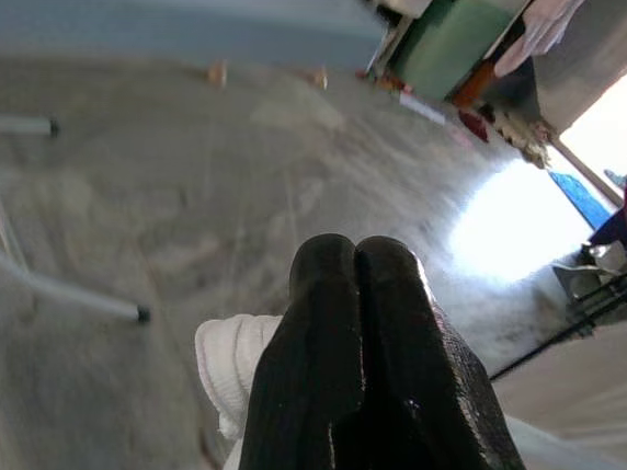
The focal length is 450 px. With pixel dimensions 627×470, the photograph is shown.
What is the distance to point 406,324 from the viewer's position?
2.56 inches

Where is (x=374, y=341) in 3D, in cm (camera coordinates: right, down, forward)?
(0.9, 1.6, 6.6)

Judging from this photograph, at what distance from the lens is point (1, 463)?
26.15 inches

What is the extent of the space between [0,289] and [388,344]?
937 millimetres

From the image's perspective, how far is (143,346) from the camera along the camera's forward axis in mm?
852

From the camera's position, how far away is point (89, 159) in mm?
1031

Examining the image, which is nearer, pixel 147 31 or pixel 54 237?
pixel 147 31

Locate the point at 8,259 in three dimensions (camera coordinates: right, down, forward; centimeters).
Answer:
(-48.7, 3.8, 70.8)

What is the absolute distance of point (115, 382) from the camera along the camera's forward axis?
2.630 feet

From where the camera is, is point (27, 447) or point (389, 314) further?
point (27, 447)

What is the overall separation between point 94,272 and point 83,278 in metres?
0.024

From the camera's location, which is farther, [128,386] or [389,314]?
[128,386]

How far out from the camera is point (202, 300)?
3.129 feet

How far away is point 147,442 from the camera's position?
2.539ft

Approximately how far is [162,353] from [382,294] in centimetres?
87.5

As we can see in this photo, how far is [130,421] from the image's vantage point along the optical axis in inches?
30.73

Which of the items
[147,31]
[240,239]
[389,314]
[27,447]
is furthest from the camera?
[240,239]

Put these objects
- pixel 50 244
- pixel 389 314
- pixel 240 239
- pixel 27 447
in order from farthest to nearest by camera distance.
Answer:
pixel 240 239
pixel 50 244
pixel 27 447
pixel 389 314

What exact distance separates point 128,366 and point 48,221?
1.122 feet

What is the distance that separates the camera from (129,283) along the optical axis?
2.970ft

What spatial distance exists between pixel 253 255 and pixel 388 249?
1.013 m

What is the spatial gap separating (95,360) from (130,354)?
0.196 feet

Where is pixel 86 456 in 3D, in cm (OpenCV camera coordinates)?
(-37.0, 36.1, 72.0)
